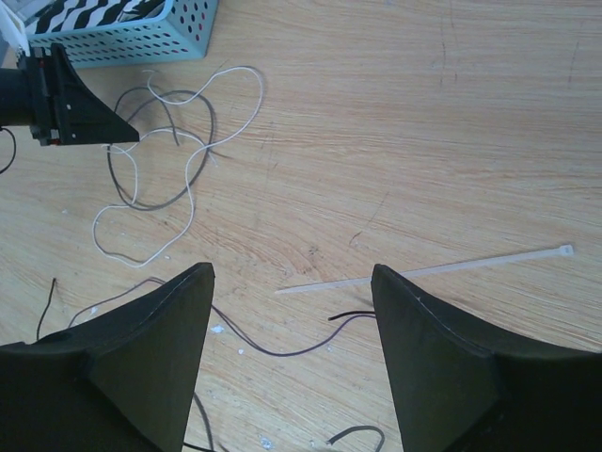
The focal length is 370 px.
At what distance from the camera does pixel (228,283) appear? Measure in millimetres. ~387mm
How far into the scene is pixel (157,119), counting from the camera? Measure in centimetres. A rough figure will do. ~47cm
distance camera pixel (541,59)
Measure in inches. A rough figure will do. ~12in
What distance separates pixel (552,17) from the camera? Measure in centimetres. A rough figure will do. ~32cm
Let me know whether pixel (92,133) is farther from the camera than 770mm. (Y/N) N
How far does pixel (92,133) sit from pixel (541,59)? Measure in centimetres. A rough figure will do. ~45cm
